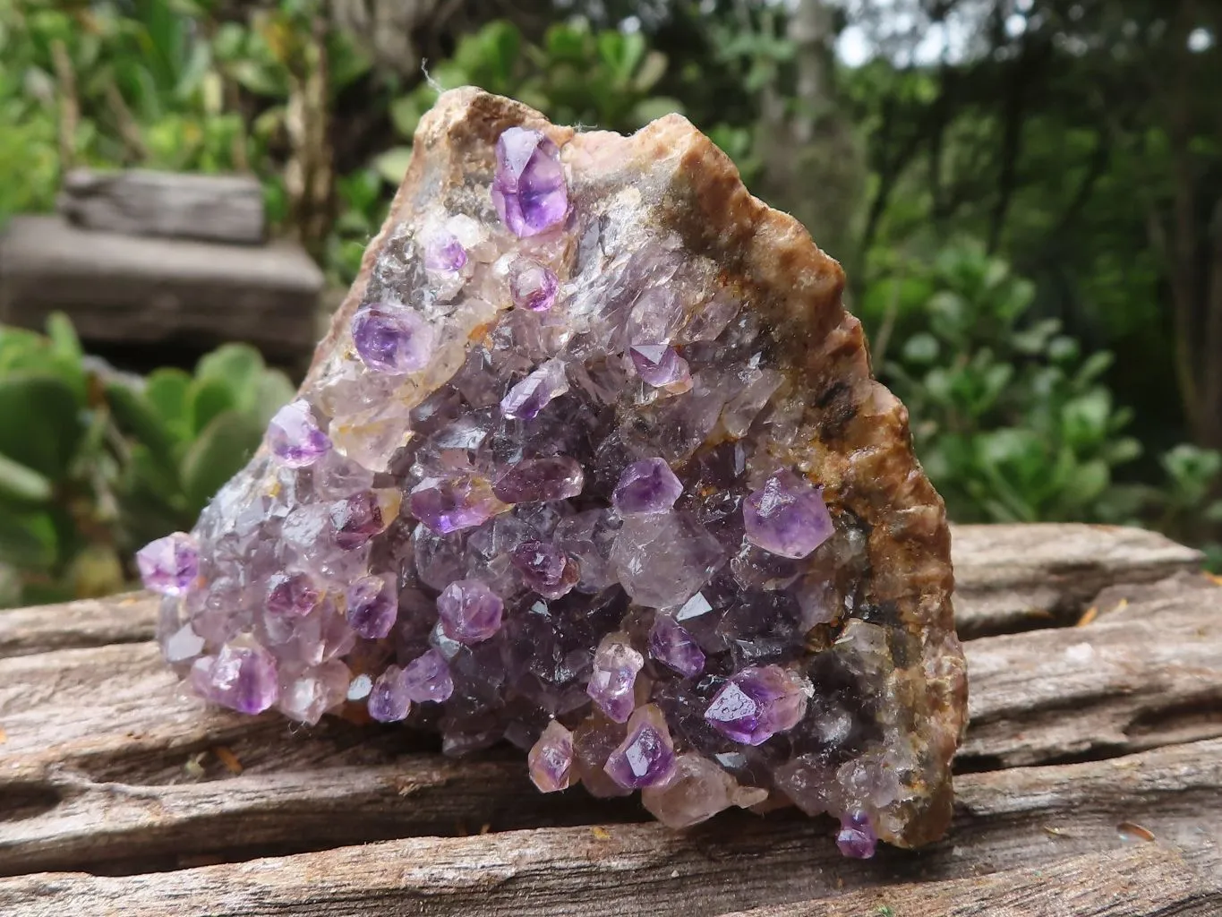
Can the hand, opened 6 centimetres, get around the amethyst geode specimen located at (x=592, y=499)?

no

